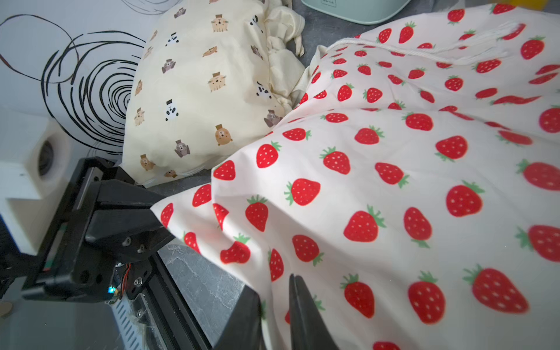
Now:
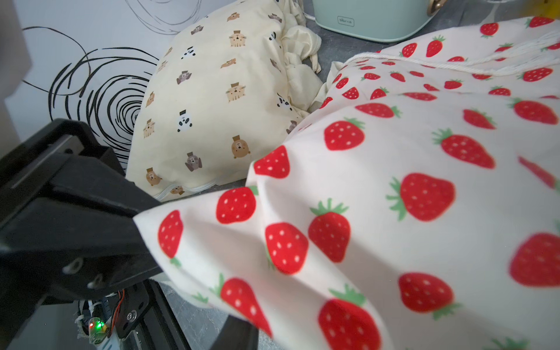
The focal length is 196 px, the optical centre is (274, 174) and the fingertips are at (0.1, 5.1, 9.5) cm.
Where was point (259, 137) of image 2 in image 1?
[239, 126]
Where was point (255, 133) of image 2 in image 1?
[235, 122]
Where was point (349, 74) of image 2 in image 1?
[322, 68]
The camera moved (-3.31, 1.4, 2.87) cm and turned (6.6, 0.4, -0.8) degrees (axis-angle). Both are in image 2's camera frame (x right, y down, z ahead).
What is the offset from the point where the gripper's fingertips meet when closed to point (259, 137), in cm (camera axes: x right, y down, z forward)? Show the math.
Same point in image 1: (239, 126)
Lens distortion: small
With the camera's turn undone = (239, 126) rotated by (-6.6, -0.4, 0.8) degrees = (239, 149)
Shift in x = 239 - 259 = -20 px
Pixels from centre = 239 - 274 = -35 px
Depth = (focal length * move right - pixels from centre * move ahead) / shift = (196 * (-3.31) - (-35) * 2.87) / (-20) = (-648.76 - (-100.45)) / (-20) = -548.31 / (-20) = 27.4 cm
Right of the camera ~ -2.2 cm
Down from the camera ~ -4.8 cm
Offset = (right, down, depth) - fingertips = (-2.2, -4.8, 27.4) - (0.1, 5.1, 9.5) = (-2.3, -9.9, 17.9) cm
If I closed now, would that point be between the fingertips? no
